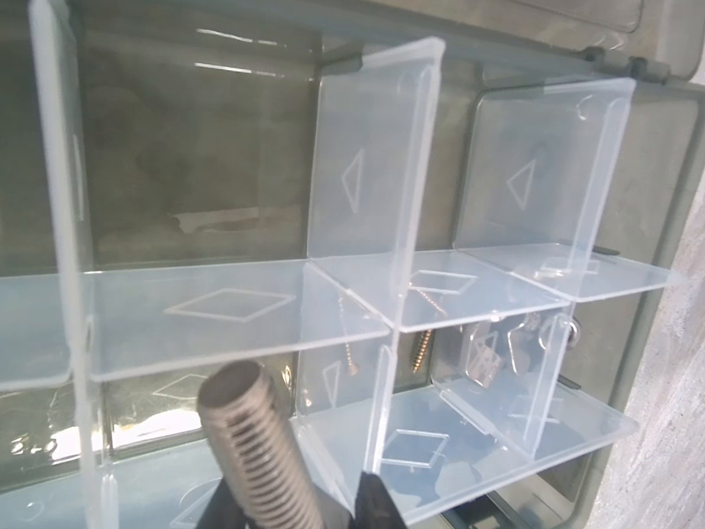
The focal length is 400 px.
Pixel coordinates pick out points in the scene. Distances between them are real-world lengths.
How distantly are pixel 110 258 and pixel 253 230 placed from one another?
0.152 feet

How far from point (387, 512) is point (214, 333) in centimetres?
4.9

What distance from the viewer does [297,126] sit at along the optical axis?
5.28 inches

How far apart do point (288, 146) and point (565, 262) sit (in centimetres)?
10.0

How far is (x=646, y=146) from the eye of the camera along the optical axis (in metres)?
0.191

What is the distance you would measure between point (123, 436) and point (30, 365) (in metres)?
0.077

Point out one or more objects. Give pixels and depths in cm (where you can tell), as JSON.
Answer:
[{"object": "clear dividers", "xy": [64, 228]}, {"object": "stubby silver bolt", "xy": [261, 458], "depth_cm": 6.3}]

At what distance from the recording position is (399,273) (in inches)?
4.01

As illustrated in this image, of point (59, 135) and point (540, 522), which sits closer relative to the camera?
point (59, 135)

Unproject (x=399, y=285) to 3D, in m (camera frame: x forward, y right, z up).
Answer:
(0.102, 0.011, -0.005)

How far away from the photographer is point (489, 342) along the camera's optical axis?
0.176m

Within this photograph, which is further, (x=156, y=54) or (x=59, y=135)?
(x=156, y=54)

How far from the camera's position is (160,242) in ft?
0.394

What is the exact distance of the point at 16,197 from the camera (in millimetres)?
96

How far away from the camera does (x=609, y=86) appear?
0.131 meters

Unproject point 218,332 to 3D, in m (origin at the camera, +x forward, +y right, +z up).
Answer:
(0.090, -0.032, -0.015)

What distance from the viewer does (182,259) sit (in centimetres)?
12.5

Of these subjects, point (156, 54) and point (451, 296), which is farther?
point (451, 296)
